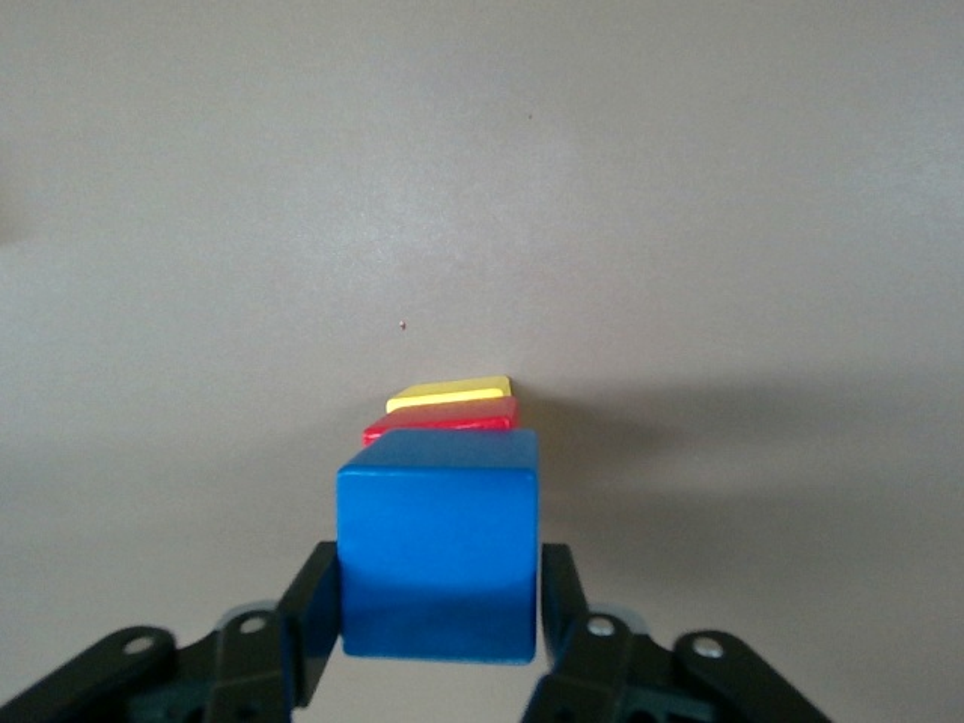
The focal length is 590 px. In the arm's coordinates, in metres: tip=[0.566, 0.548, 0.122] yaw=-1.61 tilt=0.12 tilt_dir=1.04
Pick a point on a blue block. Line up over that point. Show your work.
Blue block: at (439, 559)
Going straight down, the gripper lands at: (447, 576)
Offset right in the image ≈ 0.001 m
Offset up in the image ≈ 0.014 m
Image right, in the arm's axes = (cos(yaw), sin(yaw)) = (cos(-1.61), sin(-1.61)) = (-0.039, -0.999)
Image up, in the arm's axes = (-sin(yaw), cos(yaw)) = (0.999, -0.039)
Move = offset right * image right + offset up * image up = 0.001 * (-0.039, -0.999) + 0.014 * (0.999, -0.039) = (0.014, -0.002) m
Target = tip + move = (0.566, 0.548) + (0.014, -0.002) = (0.580, 0.546) m
Distance to move = sqrt(0.014^2 + (-0.002)^2) = 0.014 m
Lined up before moving (within 0.02 m)? 0.014 < 0.02, so yes
